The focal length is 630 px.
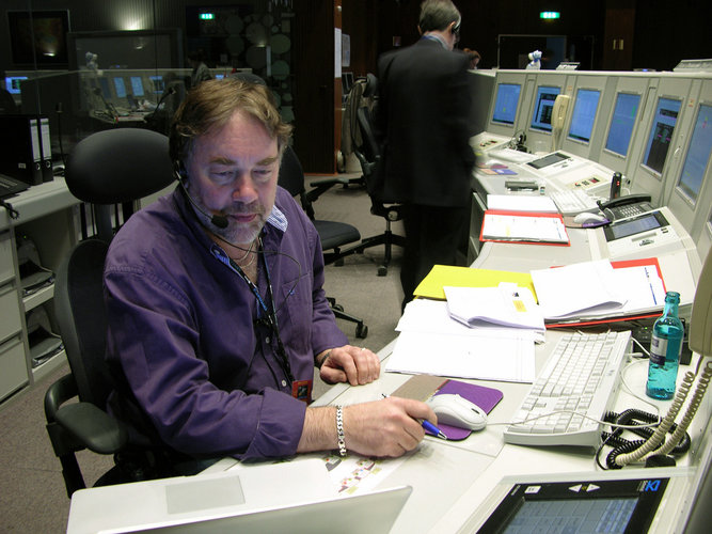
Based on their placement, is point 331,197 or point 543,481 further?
point 331,197

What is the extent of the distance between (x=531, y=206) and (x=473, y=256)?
793mm

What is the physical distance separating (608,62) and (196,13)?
6144mm

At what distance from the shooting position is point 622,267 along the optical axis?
65.8 inches

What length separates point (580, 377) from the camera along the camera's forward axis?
46.4 inches

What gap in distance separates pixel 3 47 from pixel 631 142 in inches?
122

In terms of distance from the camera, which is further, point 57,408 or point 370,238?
point 370,238

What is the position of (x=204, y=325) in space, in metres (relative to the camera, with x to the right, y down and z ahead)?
(-0.27, 0.10, 1.12)

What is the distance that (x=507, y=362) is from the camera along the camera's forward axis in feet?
4.25

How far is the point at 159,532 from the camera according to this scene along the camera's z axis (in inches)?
22.5

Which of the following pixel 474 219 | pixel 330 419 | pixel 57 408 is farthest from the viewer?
pixel 474 219

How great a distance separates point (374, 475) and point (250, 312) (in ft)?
1.33

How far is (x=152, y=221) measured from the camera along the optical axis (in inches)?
44.9

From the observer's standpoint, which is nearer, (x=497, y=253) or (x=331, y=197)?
(x=497, y=253)

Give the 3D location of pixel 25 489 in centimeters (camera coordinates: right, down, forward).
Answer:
(-107, 72, 203)

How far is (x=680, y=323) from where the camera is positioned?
1.19m

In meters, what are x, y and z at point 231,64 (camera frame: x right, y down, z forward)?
(-1.30, -2.10, 6.50)

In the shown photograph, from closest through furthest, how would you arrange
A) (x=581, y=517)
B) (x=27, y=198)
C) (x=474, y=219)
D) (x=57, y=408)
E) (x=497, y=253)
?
(x=581, y=517) → (x=57, y=408) → (x=497, y=253) → (x=27, y=198) → (x=474, y=219)

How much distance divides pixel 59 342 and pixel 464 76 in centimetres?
213

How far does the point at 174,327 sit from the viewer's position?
1.05 metres

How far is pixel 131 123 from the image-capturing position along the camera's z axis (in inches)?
161

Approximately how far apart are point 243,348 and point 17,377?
1836 mm

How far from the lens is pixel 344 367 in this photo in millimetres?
1278
